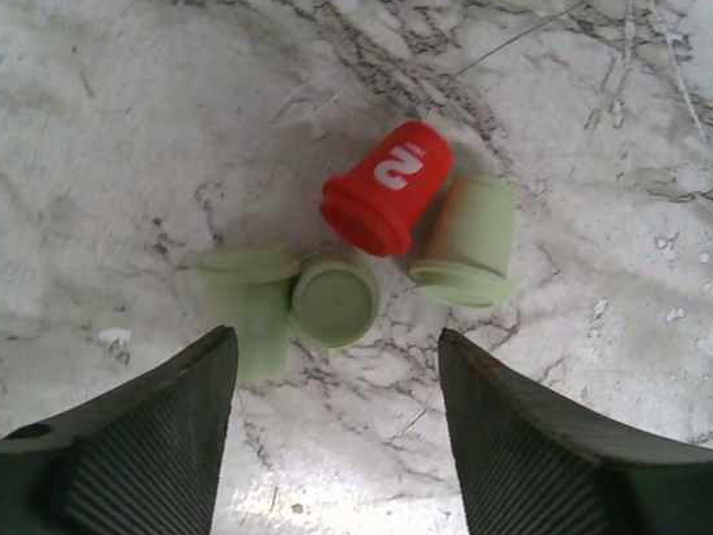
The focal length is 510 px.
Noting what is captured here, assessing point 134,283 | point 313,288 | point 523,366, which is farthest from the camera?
point 523,366

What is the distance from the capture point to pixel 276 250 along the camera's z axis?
0.172m

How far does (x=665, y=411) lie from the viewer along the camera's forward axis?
0.216 metres

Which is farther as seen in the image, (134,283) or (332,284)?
(134,283)

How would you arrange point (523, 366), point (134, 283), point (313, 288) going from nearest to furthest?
point (313, 288)
point (134, 283)
point (523, 366)

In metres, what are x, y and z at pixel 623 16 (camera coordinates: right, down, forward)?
(0.107, -0.101, 0.208)

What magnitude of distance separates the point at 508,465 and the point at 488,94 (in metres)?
0.156

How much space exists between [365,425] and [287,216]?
0.087 meters

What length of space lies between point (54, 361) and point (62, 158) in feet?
0.243

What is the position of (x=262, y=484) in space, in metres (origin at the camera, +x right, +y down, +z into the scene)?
(-0.036, 0.084, 0.195)

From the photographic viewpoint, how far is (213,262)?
167mm

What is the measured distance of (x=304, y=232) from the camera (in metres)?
0.194

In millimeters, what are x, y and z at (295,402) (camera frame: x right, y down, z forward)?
(-24, 52, 196)

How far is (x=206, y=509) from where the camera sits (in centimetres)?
11.5

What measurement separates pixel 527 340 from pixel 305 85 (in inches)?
5.21

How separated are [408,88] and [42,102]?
0.134 metres

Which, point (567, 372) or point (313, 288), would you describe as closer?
point (313, 288)

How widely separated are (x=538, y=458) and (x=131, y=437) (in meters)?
0.060

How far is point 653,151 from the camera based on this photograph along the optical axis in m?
0.212

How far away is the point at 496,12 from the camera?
0.202 meters

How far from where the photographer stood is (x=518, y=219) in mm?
205

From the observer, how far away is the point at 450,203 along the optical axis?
0.181 m
